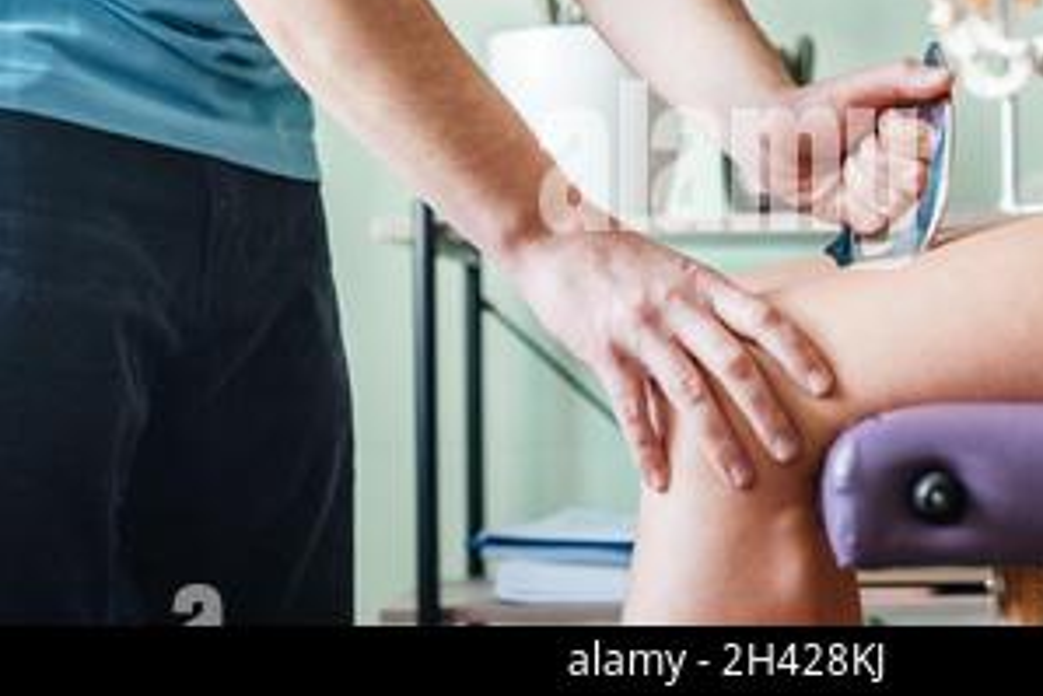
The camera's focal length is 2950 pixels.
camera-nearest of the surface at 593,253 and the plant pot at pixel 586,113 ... The surface at 593,253
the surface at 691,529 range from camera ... 1.25 m
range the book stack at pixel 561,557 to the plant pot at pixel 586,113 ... 0.36 m
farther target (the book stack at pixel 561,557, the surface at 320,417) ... The book stack at pixel 561,557
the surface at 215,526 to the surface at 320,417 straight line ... 0.08 m
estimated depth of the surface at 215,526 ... 1.52 m
